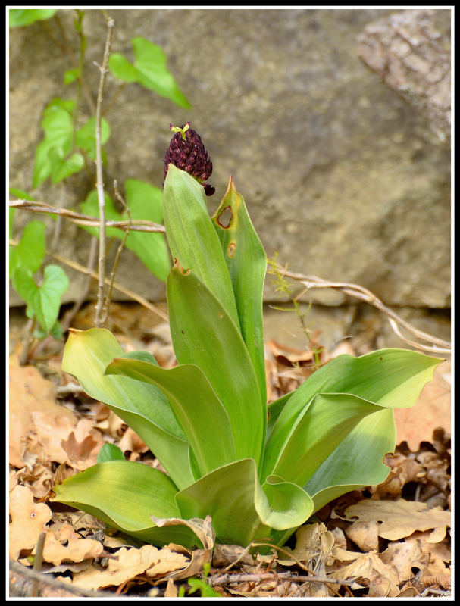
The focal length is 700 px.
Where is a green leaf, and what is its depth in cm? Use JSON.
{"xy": [244, 273], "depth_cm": 45.5}
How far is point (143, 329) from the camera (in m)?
0.81
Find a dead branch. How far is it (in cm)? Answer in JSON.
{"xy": [86, 218], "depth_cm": 58.5}
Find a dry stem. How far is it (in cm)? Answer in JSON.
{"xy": [100, 177], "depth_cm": 58.5}
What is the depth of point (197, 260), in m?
0.43
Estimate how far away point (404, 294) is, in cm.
80.1
